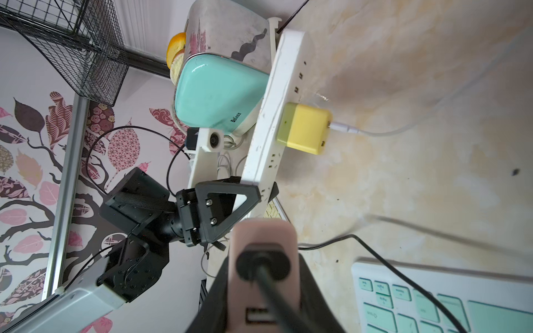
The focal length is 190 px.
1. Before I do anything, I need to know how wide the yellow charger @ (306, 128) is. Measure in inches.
About 1.8 inches, judging by the image.
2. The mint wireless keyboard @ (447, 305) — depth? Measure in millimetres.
About 144 millimetres.
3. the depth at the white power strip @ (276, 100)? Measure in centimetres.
18.1 centimetres.
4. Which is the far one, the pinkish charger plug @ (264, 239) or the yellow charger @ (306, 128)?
the yellow charger
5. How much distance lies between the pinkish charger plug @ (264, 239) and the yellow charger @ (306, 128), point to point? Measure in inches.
Estimated: 4.8 inches.
